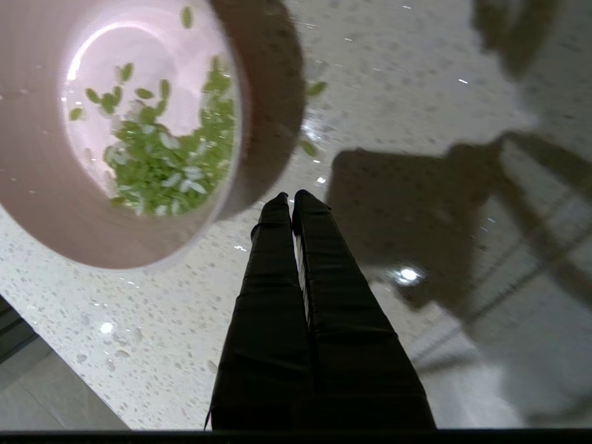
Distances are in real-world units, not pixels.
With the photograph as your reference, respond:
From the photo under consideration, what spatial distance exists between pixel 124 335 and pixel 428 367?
15.8 centimetres

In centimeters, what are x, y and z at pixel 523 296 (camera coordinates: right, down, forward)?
(8.6, 2.9, 15.9)

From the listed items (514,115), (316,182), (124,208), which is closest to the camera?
(514,115)

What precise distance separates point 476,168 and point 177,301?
0.15 m

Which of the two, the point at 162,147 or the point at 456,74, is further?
the point at 162,147

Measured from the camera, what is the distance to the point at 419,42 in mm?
144

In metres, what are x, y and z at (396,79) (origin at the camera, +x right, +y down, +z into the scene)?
(0.036, -0.052, 0.149)

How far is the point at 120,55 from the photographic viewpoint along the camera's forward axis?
6.74 inches

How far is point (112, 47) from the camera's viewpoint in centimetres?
17.1

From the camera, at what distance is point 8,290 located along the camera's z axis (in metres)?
0.23

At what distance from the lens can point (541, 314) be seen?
6.26 inches

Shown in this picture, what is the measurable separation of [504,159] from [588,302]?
6.1 cm

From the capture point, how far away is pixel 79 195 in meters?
0.18

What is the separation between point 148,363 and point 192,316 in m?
0.05

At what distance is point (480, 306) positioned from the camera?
0.16 metres

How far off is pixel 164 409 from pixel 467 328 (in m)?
0.17

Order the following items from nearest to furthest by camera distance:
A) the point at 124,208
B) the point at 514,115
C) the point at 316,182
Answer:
1. the point at 514,115
2. the point at 316,182
3. the point at 124,208

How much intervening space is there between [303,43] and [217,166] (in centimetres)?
6.0

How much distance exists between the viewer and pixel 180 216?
0.601 feet

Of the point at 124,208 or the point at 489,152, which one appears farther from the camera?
the point at 124,208

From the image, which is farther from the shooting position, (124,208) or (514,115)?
(124,208)

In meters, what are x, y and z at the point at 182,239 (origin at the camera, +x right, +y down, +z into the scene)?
(-0.049, 0.008, 0.170)

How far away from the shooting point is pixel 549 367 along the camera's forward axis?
0.16 meters
